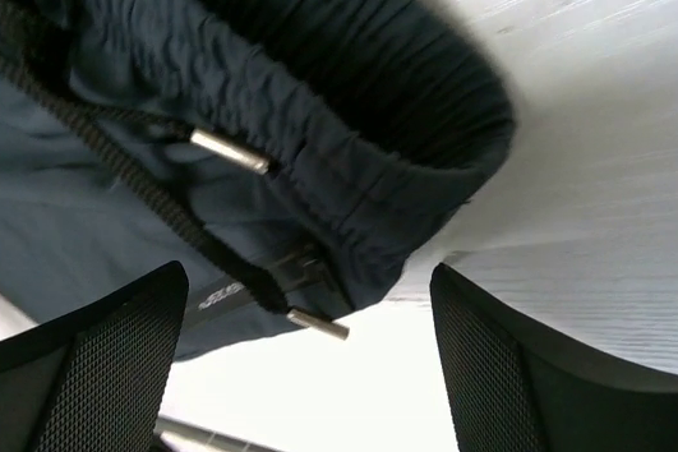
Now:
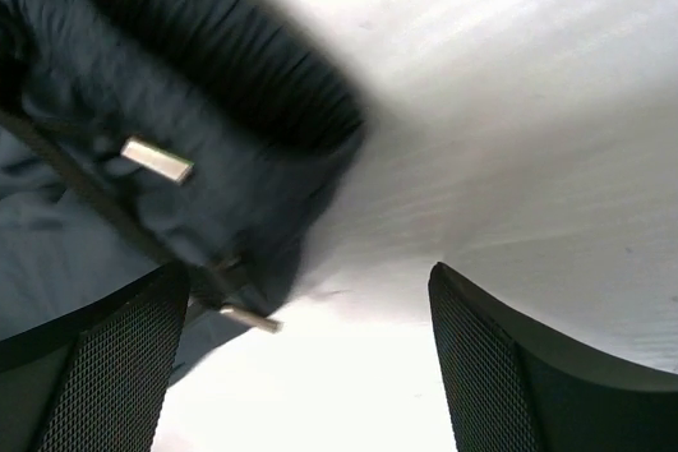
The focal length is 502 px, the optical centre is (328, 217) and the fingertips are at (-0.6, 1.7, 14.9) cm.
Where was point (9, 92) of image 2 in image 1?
[55, 69]
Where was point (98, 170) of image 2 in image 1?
[155, 152]
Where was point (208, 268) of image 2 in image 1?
[268, 266]
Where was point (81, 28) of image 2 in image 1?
out of view
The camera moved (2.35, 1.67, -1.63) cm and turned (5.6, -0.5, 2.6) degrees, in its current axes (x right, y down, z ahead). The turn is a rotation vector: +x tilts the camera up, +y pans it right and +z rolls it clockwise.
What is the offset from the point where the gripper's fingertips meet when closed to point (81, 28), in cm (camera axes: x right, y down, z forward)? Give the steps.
Match in image 1: out of view, so can't triangulate
Depth ≈ 14.8 cm
Right of the camera = (x − centre x) × depth ÷ focal length = (81 − 328) × 14.8 ÷ 502 = -7.3 cm
Down from the camera = (y − centre y) × depth ÷ focal length = (28 − 217) × 14.8 ÷ 502 = -5.6 cm
Offset = (right, down, depth) − fingertips = (-7.3, -5.6, 14.8) − (-0.6, 1.7, 14.9) = (-6.7, -7.3, -0.1) cm
Between the fingers? no
